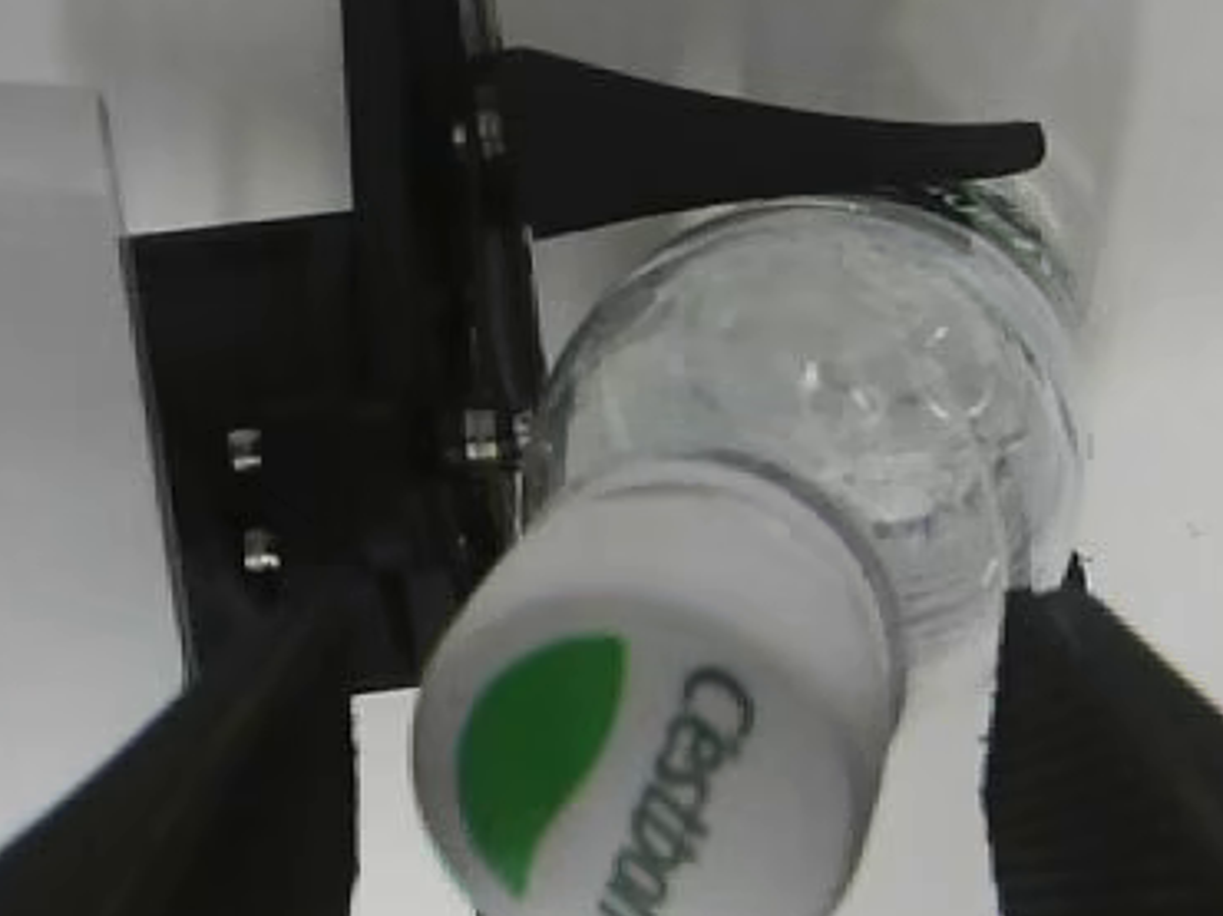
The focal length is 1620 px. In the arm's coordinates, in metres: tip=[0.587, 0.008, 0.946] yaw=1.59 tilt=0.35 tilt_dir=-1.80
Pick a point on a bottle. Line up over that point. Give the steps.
Bottle: at (834, 431)
Where the gripper would land: (677, 714)
Error right in the picture ≈ 0.001 m
Error up in the picture ≈ 0.006 m
Picture right, in the arm's axes = (cos(yaw), sin(yaw)) = (cos(1.59), sin(1.59)) = (-0.019, 1.000)
Picture up, in the arm's axes = (-sin(yaw), cos(yaw)) = (-1.000, -0.019)
Move = error right × picture right + error up × picture up = 0.001 × (-0.019, 1.000) + 0.006 × (-1.000, -0.019) = (-0.006, 0.001) m
New position = tip + move = (0.587, 0.008) + (-0.006, 0.001) = (0.581, 0.009) m
Distance to move = √((-0.006)² + 0.001²) = 0.006 m
Already lined up (within 0.02 m)? 0.006 < 0.02, so yes
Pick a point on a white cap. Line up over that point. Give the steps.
White cap: at (659, 706)
Where the gripper would land: (677, 714)
Error right in the picture ≈ 0.002 m
Error up in the picture ≈ 0.009 m
Picture right, in the arm's axes = (cos(yaw), sin(yaw)) = (cos(1.59), sin(1.59)) = (-0.019, 1.000)
Picture up, in the arm's axes = (-sin(yaw), cos(yaw)) = (-1.000, -0.019)
Move = error right × picture right + error up × picture up = 0.002 × (-0.019, 1.000) + 0.009 × (-1.000, -0.019) = (-0.009, 0.002) m
New position = tip + move = (0.587, 0.008) + (-0.009, 0.002) = (0.578, 0.010) m
Distance to move = √((-0.009)² + 0.002²) = 0.009 m
Already lined up (within 0.02 m)? 0.009 < 0.02, so yes
